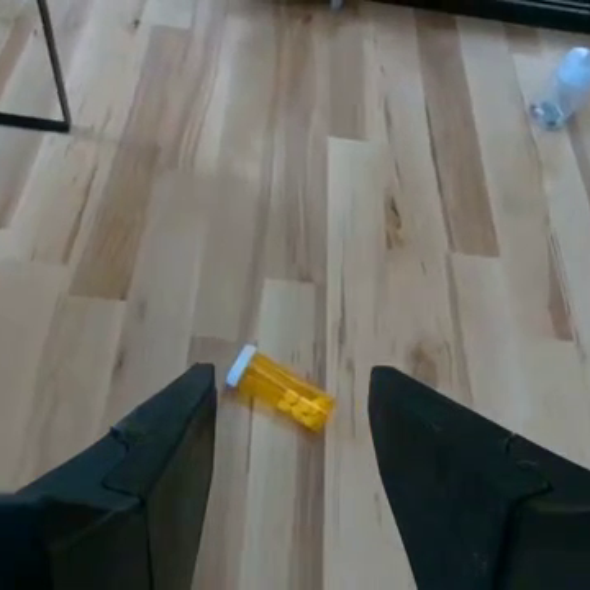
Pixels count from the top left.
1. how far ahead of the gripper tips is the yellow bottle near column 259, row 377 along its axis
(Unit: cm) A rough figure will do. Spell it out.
Eighteen centimetres
